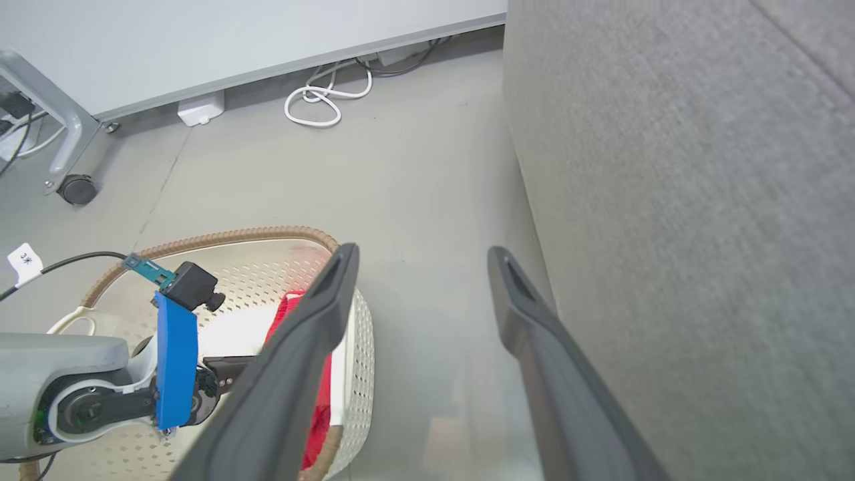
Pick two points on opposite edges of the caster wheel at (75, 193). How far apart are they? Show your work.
True span ≈ 6.5 cm
Edges: (69, 203), (88, 176)
Apparent span = √((88 - 69)² + (203 - 176)²) = 33 px
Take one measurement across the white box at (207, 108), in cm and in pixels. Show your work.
True span ≈ 9.6 cm
Edges: (179, 116), (223, 104)
Apparent span = √((223 - 179)² + (116 - 104)²) = 46 px
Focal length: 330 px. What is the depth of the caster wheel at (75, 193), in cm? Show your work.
Distance from the camera = focal length × true span / apparent span = 330 × 6.5 / 33 = 65.0 cm
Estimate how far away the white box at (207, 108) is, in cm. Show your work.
Distance from the camera = focal length × true span / apparent span = 330 × 9.6 / 46 = 68.9 cm
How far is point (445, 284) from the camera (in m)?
0.42
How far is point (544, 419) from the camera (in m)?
0.06
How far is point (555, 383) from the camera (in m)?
0.06
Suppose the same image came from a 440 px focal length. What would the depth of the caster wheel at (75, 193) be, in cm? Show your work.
Distance from the camera = focal length × true span / apparent span = 440 × 6.5 / 33 = 86.7 cm
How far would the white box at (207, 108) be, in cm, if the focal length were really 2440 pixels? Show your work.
Distance from the camera = focal length × true span / apparent span = 2440 × 9.6 / 46 = 509.2 cm
